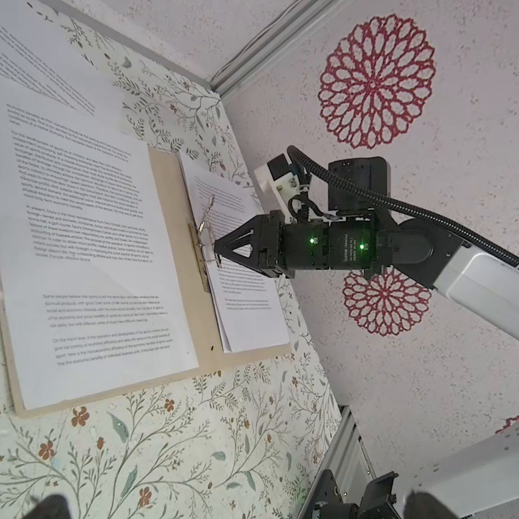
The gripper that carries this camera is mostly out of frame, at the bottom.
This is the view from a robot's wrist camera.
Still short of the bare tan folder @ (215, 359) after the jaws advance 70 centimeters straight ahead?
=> no
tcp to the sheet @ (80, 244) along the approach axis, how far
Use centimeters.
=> about 29.0 centimeters
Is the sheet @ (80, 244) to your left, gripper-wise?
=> yes
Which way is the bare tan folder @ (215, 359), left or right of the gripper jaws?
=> left
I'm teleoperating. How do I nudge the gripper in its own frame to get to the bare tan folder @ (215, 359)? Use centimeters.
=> 3.4 centimeters left; 18.2 centimeters down; 33.6 centimeters forward
